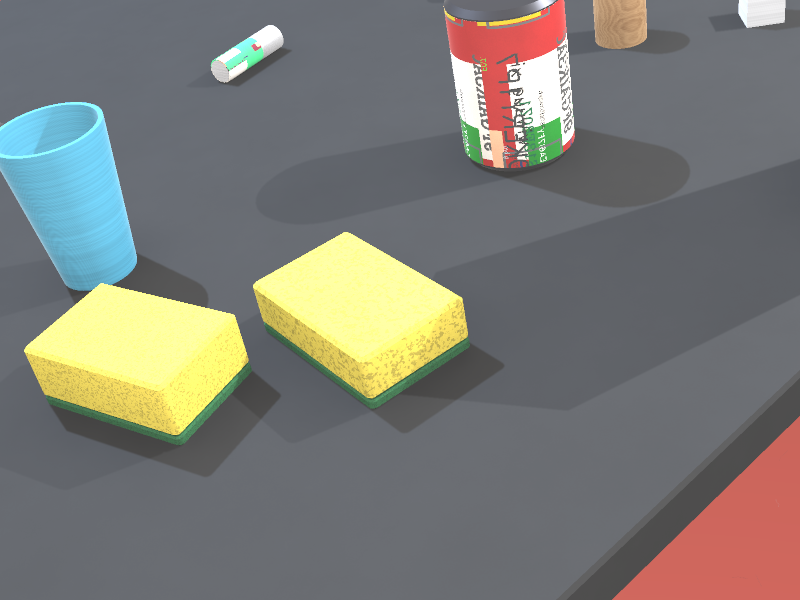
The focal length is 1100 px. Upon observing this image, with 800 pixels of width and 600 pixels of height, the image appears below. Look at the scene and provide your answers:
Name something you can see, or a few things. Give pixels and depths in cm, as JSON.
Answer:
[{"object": "sponge", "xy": [140, 362], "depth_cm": 54.9}, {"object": "battery", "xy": [247, 53], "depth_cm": 91.2}]

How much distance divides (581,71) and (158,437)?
438 millimetres

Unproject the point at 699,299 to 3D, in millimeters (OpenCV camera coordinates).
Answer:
(158, 0, 580)

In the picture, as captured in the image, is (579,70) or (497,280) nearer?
(497,280)

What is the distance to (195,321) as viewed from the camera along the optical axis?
57.0cm

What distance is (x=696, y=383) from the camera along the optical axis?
52.8 cm

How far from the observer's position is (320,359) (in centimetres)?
57.3

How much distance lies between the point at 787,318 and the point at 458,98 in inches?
10.35

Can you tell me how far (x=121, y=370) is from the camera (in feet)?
1.791

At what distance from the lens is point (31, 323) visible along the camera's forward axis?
0.666m

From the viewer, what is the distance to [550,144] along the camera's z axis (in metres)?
0.706

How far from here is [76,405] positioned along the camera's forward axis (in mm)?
584

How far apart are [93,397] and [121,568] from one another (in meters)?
0.107

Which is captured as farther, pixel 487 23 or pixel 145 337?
pixel 487 23

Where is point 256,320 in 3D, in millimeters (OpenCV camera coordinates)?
(-82, 12, 630)

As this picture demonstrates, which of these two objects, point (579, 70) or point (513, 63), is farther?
point (579, 70)

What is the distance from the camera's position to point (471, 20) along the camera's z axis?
2.163 feet

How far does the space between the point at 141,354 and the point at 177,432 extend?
44 mm
